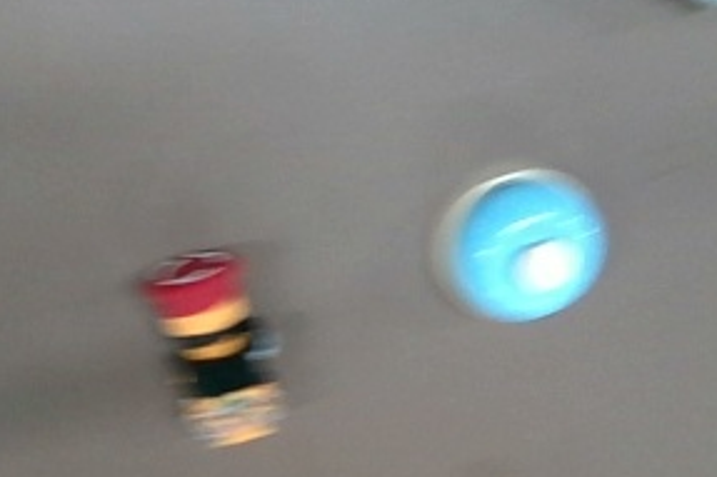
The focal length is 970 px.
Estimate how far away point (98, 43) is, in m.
0.38
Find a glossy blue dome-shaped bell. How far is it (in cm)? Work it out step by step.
Position in the image: (518, 245)
Edges: (486, 180), (553, 314)
Span in the image = sqrt((553 - 486)^2 + (314 - 180)^2) = 150 px
Physical span: about 6.1 cm
Distance from the camera = focal length * physical span / span in the image = 970 * 6.1 / 150 = 39.4 cm
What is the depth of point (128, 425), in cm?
42.6
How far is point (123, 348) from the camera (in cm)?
41.5
